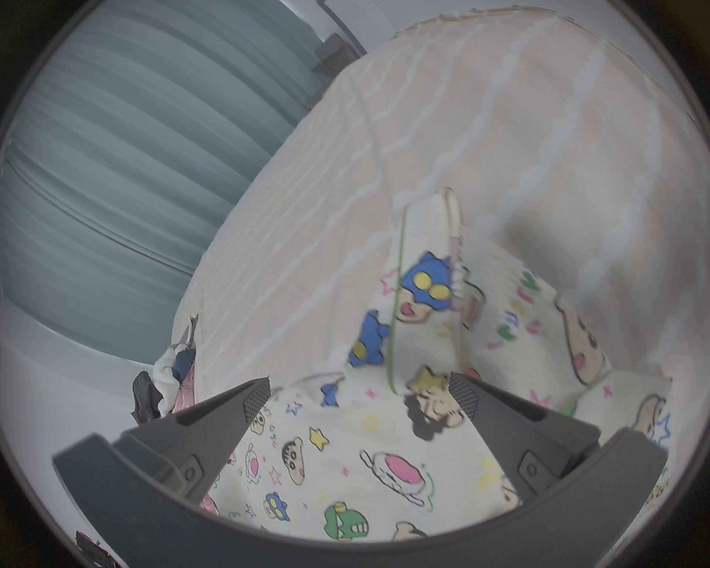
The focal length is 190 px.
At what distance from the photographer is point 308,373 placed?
181 mm

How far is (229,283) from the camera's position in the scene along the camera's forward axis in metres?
0.438

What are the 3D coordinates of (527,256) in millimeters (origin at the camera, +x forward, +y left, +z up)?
(100, -116, 19)

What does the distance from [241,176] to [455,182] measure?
1281 mm

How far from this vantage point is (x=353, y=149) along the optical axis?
10.56 inches

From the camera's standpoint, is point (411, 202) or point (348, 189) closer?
point (411, 202)

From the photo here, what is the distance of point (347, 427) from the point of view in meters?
0.135

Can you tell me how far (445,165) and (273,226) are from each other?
339 millimetres

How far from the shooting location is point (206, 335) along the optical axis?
435mm

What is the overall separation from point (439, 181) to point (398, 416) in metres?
0.198

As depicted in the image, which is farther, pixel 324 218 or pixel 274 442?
pixel 324 218

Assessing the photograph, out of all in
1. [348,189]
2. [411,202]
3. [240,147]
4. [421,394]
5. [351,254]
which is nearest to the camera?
[421,394]

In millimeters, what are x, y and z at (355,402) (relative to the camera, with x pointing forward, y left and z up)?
(139, -1, -94)

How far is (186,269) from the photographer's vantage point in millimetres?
1147

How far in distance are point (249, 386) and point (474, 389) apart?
9.8 cm

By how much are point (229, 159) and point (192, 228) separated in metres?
0.519

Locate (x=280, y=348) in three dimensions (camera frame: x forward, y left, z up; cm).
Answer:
(22.2, 9.2, -8.0)

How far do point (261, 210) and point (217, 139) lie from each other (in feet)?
2.778

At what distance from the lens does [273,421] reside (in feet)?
0.601

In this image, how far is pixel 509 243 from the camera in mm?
110

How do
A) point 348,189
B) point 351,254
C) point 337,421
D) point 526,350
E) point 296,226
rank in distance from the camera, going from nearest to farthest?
point 526,350
point 337,421
point 351,254
point 348,189
point 296,226

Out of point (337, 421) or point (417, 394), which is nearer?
point (417, 394)

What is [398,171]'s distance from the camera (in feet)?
0.625
